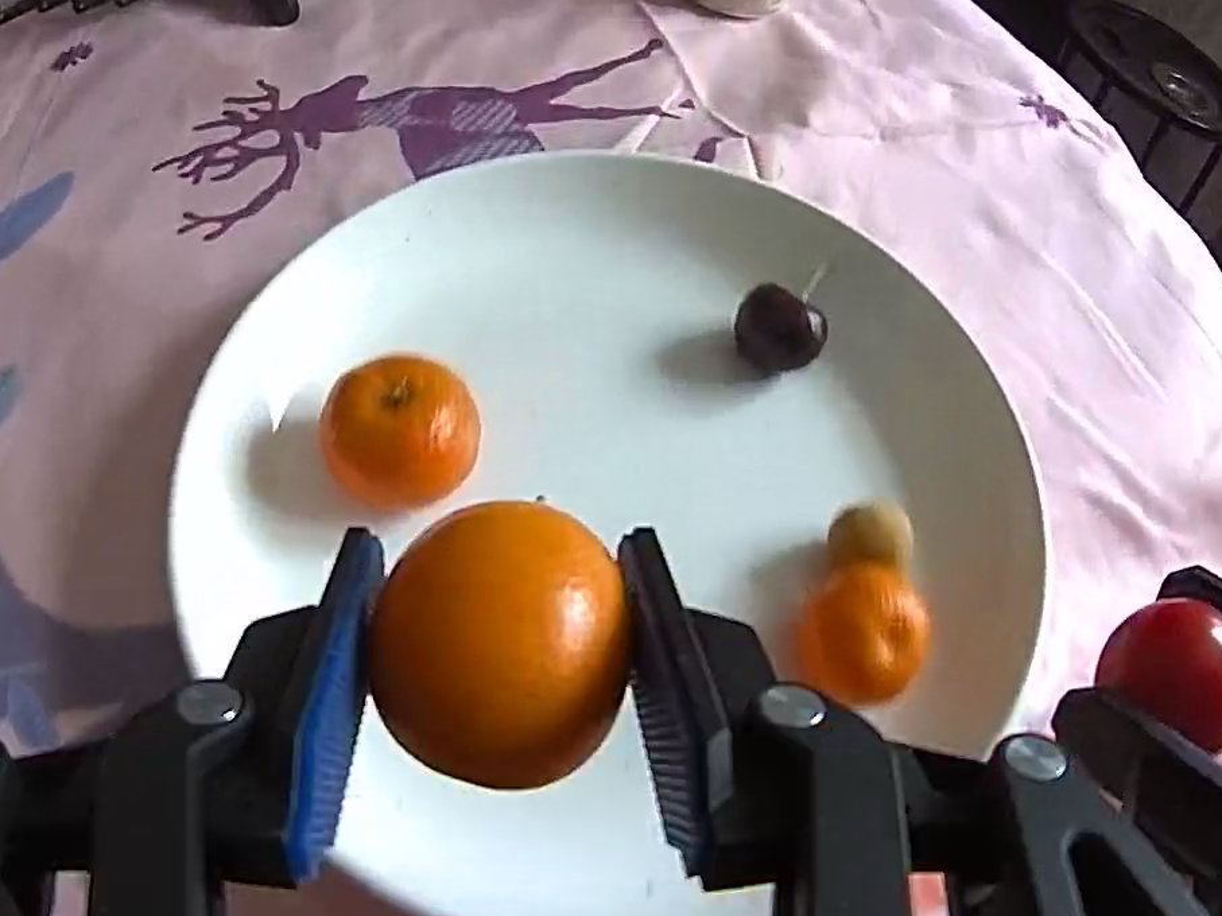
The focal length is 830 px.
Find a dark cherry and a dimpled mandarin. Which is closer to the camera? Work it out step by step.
Dark cherry: pixel (780, 329), depth ~ 25.5 cm
Dimpled mandarin: pixel (399, 427), depth ~ 22.1 cm
Depths: 22.1 < 25.5
Closer: dimpled mandarin
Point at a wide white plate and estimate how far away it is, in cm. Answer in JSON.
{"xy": [632, 239], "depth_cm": 29.4}
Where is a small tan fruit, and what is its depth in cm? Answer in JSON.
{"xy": [871, 531], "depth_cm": 20.9}
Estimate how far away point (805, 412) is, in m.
0.261
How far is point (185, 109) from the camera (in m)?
0.368
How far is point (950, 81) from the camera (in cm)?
37.7
